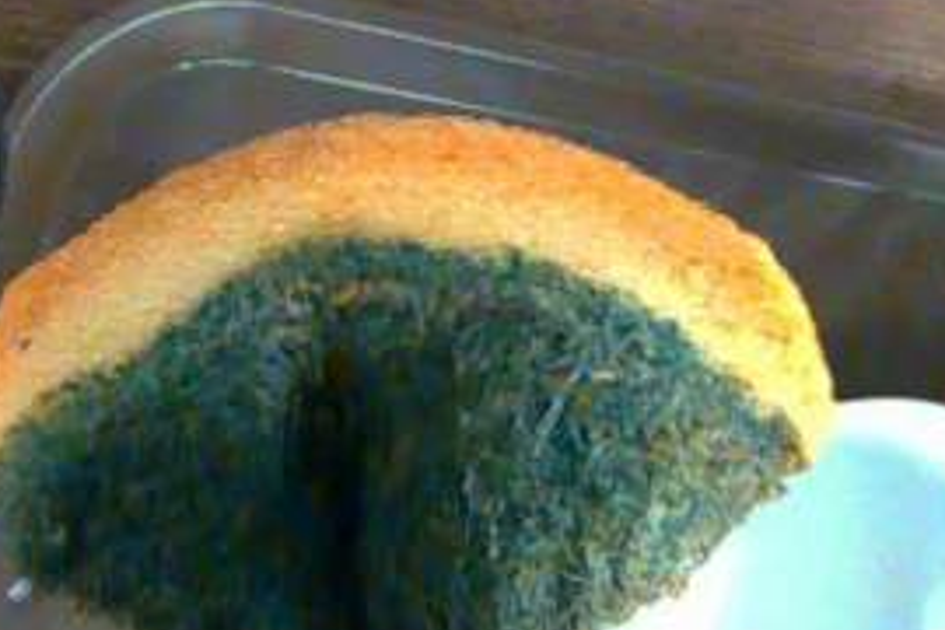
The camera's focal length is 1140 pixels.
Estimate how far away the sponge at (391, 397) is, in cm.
7.7
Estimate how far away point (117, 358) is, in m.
0.07
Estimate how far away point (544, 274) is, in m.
0.07
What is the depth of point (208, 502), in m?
0.07
